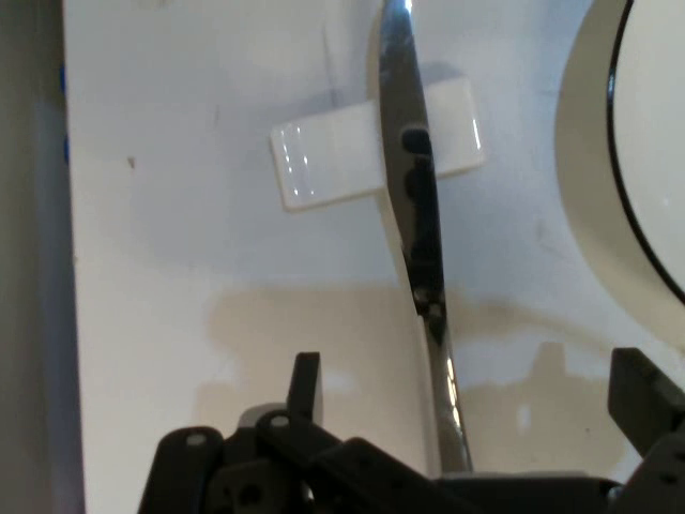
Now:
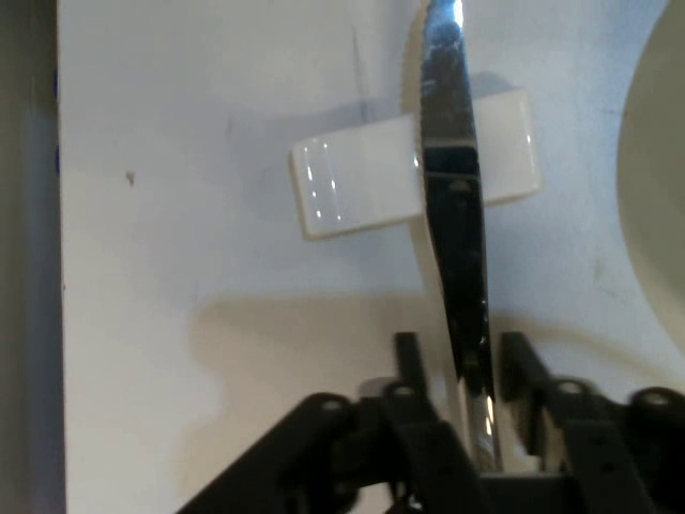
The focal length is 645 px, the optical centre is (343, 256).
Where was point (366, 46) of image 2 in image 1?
[334, 41]
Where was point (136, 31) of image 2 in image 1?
[133, 33]
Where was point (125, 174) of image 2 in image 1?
[127, 159]
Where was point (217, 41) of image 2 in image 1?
[204, 40]
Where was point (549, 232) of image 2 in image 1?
[496, 200]
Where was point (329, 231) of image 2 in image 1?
[305, 204]
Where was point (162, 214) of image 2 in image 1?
[160, 194]
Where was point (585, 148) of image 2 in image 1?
[526, 125]
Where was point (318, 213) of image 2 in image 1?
[295, 190]
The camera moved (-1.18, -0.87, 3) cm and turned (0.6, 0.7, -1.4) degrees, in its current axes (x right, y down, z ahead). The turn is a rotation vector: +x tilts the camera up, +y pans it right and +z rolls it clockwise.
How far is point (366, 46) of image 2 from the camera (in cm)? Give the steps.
In image 1: (334, 41)
Lens distortion: small
Without the rotation = (334, 41) rotated by (-0.6, -0.7, 1.4) degrees = (331, 48)
Parallax in x = 331 - 366 = -35 px
Pixels from centre = 331 - 343 = -12 px
Depth = (focal length * move right - pixels from centre * move ahead) / parallax = (645 * (-1.18) - (-12) * 3) / (-35) = (-761.1 - (-36)) / (-35) = -725.1 / (-35) = 20.7 cm
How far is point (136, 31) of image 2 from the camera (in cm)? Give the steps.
In image 1: (133, 33)
Lens distortion: small
Without the rotation = (133, 33) rotated by (-0.6, -0.7, 1.4) degrees = (130, 35)
Parallax in x = 130 - 136 = -6 px, too small to triangulate
Depth: about 22.0 cm
